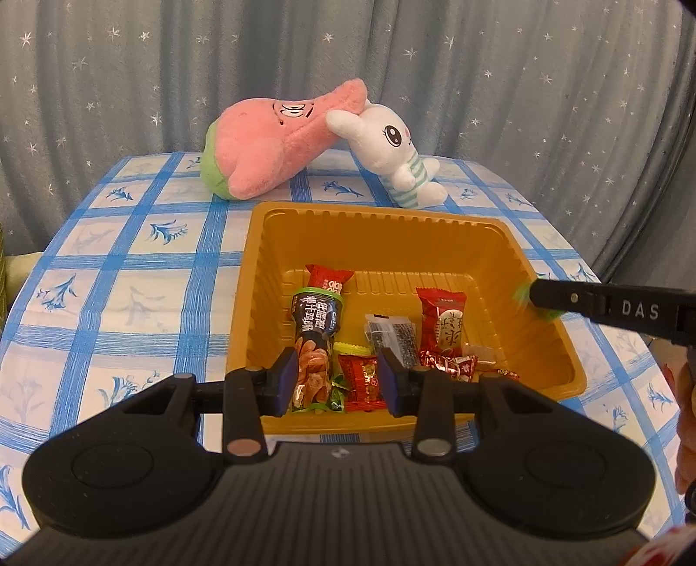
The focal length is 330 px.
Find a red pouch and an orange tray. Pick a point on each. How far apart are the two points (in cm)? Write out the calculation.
Red pouch: pixel (443, 307), depth ≈ 26.7 cm
Orange tray: pixel (397, 252), depth ≈ 33.8 cm
Offset across the image ≈ 5.8 cm
Depth offset = 33.8 − 26.7 = 7.1 cm
Straight-line distance = √(offset across the image² + depth offset²) = √(5.8² + 7.1²) = 9.2 cm
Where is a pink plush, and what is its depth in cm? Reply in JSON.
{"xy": [266, 140], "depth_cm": 36.4}
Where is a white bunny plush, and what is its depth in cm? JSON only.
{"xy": [378, 136], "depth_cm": 37.0}
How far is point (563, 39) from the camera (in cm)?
48.1
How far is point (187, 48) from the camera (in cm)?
44.8
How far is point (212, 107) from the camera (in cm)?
55.0
